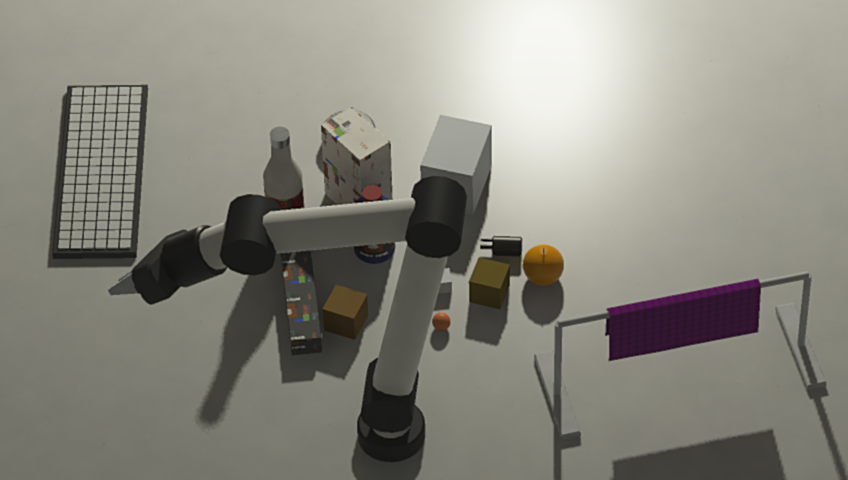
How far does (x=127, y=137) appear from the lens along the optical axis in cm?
554.0

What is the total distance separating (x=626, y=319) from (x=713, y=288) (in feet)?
0.449

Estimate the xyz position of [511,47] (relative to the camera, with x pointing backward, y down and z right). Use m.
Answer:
(-5.674, -0.313, 0.142)

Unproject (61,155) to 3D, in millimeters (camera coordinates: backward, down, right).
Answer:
(-5520, -134, -574)

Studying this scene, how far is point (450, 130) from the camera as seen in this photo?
17.818 feet

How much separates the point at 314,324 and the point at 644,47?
31.48 inches

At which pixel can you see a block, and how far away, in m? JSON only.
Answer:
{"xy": [345, 312], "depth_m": 5.250}

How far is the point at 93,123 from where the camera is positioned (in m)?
5.557

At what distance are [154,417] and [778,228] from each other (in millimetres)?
1017

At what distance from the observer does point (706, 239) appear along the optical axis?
17.714ft

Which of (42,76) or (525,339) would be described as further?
(42,76)

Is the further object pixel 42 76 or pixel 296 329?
pixel 42 76

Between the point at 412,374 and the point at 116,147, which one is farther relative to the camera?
the point at 116,147

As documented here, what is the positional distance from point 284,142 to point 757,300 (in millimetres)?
748

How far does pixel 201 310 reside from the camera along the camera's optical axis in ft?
17.468

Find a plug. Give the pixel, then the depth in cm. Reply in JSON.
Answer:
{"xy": [504, 245], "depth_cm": 536.1}

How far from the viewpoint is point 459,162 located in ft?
17.674

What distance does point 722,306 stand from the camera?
5.117 m

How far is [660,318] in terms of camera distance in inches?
200.93
